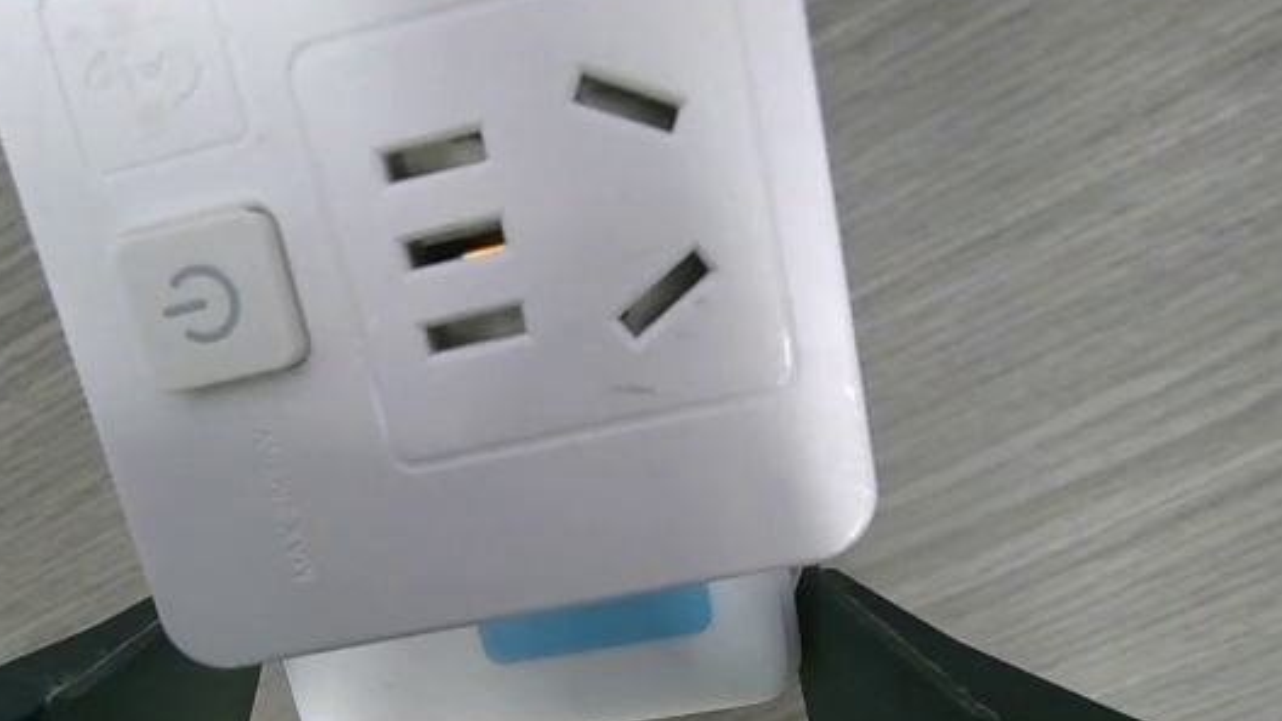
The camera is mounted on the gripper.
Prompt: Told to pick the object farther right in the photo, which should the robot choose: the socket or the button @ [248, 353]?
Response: the socket

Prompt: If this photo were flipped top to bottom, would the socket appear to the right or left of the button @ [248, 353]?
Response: right

